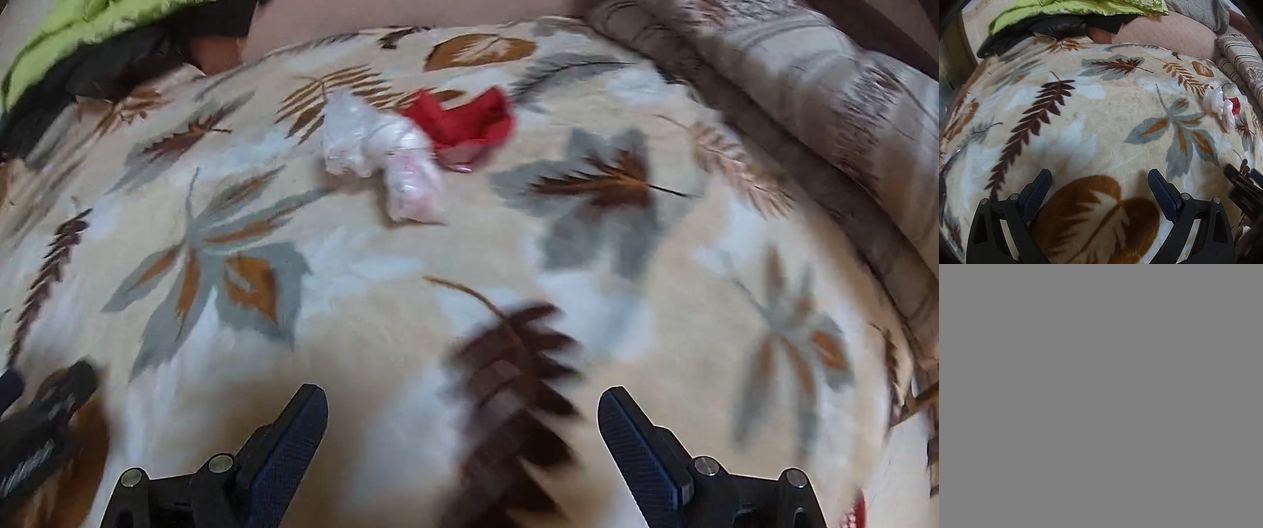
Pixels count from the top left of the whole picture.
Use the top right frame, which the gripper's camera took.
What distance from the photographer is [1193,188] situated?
0.10 m

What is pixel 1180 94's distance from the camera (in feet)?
0.61

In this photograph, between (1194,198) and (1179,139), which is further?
(1179,139)

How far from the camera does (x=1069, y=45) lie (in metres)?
0.31

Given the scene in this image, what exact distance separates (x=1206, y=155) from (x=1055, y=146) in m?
0.20

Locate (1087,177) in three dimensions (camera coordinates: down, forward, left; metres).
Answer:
(0.040, 0.115, 0.013)

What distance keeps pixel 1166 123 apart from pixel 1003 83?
0.35 m

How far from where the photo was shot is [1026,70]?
0.24 metres

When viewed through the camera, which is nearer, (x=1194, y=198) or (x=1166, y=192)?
(x=1166, y=192)

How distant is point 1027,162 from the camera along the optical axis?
0.12 meters

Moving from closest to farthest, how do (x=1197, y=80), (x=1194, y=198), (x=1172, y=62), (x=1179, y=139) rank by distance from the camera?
(x=1194, y=198) → (x=1179, y=139) → (x=1197, y=80) → (x=1172, y=62)

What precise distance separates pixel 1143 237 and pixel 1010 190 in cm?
14.1

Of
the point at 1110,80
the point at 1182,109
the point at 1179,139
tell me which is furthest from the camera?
the point at 1110,80

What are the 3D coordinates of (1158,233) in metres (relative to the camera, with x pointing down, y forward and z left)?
(0.092, 0.080, -0.054)

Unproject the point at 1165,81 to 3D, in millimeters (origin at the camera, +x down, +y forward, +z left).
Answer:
(-104, 202, -126)

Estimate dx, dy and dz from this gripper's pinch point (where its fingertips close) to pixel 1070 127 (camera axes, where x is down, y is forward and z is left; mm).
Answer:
(-44, 17, 36)

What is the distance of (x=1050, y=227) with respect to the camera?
82 mm

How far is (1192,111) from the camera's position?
166 mm

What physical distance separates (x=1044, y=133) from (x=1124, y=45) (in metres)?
0.38

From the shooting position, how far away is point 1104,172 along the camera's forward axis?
4.63 inches

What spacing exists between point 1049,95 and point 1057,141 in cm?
8.5

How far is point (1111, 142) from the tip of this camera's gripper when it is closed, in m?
0.03

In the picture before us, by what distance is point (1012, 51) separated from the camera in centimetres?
26.1

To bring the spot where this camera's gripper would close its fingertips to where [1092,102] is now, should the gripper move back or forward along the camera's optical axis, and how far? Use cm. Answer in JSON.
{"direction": "forward", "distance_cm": 3.9}

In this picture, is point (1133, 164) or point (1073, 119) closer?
point (1133, 164)

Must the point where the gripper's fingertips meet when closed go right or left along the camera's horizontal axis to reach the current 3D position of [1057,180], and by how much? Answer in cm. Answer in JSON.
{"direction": "left", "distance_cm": 4.2}
